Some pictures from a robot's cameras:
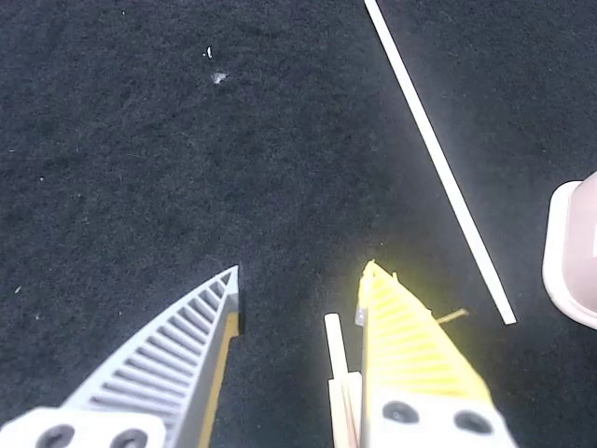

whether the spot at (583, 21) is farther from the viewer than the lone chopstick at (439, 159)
yes
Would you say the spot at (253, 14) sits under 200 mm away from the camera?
no
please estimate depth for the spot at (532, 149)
226 mm
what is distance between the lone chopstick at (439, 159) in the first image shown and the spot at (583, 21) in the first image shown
163 mm
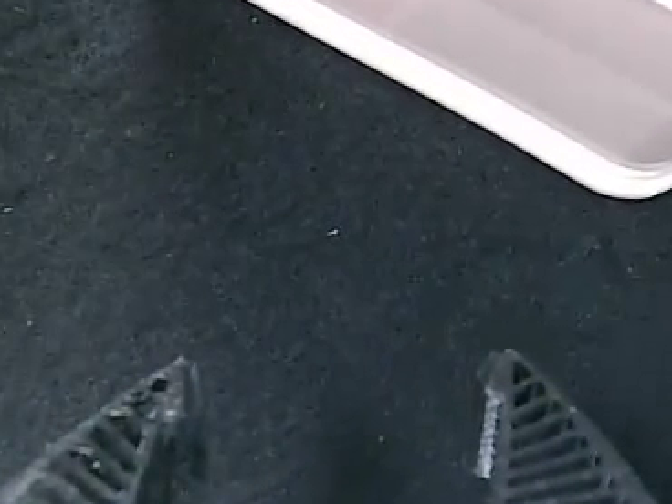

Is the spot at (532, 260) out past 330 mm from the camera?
no
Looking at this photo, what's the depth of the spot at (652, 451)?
175 mm
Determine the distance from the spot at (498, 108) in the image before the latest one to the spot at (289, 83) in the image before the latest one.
116 mm
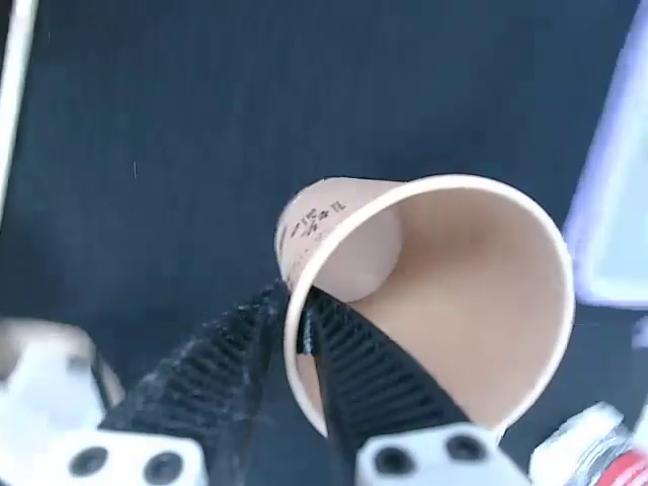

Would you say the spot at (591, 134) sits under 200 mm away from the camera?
no
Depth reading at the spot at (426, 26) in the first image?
255 mm
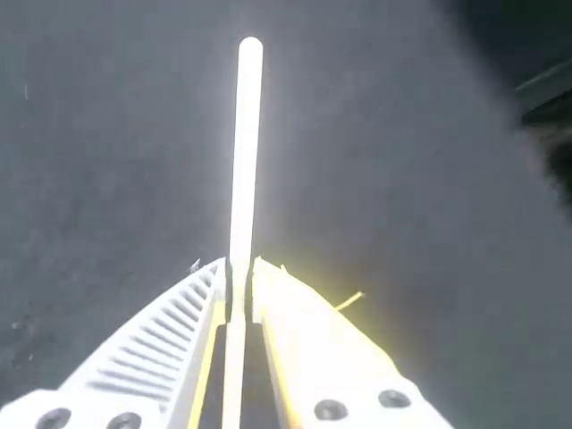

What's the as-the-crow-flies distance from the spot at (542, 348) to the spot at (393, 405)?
296 mm
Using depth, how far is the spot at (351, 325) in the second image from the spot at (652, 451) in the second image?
68 mm
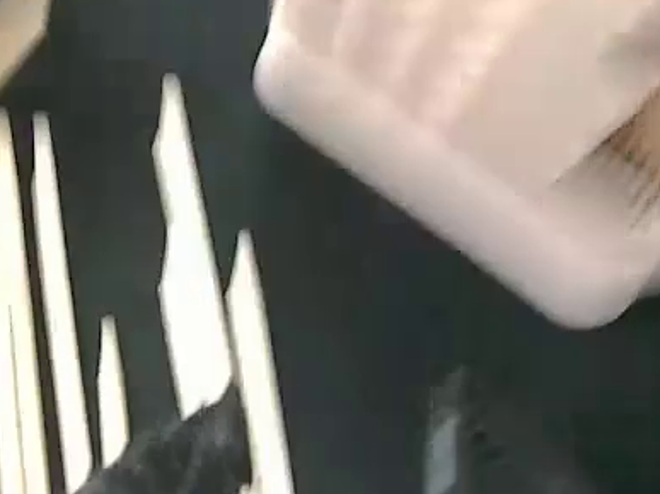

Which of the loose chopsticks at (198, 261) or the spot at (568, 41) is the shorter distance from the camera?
the spot at (568, 41)
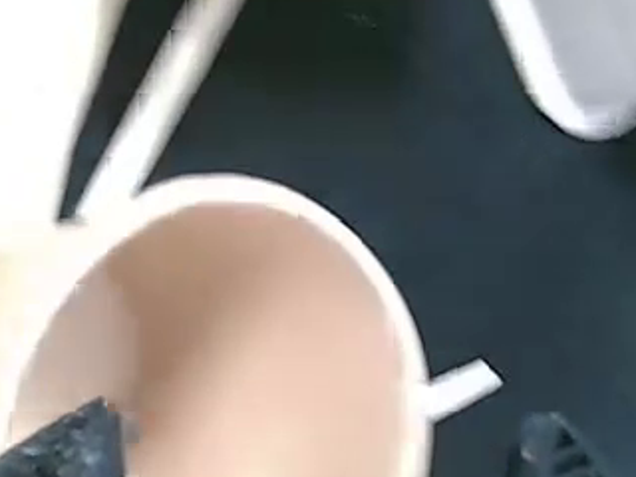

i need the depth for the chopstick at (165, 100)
221 mm
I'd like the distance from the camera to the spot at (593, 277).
268 mm
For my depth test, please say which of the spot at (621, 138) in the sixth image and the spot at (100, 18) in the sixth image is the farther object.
the spot at (621, 138) in the sixth image
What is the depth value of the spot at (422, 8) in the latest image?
246 mm
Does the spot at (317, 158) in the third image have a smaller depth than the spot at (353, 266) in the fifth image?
no
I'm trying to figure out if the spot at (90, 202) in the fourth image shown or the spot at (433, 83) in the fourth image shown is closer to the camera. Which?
the spot at (90, 202) in the fourth image shown
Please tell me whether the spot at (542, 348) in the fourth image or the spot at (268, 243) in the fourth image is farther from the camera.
the spot at (542, 348) in the fourth image
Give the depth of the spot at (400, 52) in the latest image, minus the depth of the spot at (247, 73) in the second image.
55 mm
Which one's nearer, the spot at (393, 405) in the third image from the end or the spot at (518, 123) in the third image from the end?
the spot at (393, 405) in the third image from the end
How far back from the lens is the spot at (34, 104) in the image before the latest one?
236 mm
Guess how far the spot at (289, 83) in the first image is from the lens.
224 mm
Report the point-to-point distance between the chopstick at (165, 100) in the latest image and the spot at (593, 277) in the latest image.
133 mm
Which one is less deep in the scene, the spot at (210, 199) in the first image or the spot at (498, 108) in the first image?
the spot at (210, 199) in the first image
